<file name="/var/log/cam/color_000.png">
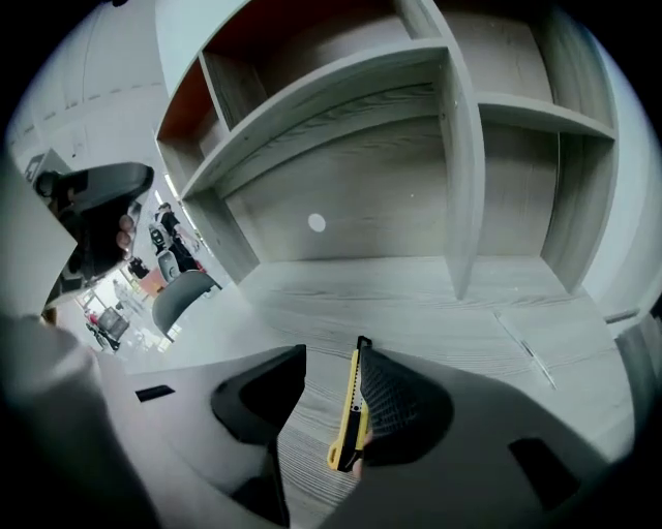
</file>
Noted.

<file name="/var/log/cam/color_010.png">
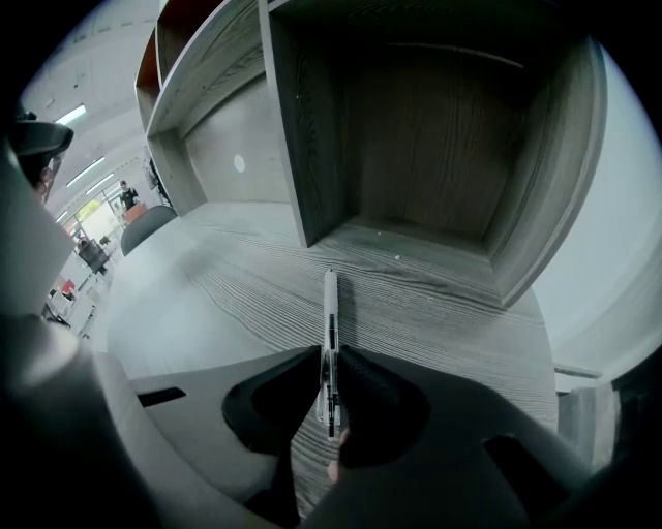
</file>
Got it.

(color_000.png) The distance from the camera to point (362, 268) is 14.7 in.
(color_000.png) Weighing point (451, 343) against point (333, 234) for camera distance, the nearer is point (451, 343).
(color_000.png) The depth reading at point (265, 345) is 10.5 in.
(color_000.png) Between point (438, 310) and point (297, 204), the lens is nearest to point (438, 310).
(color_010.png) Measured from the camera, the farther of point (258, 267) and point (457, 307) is point (258, 267).
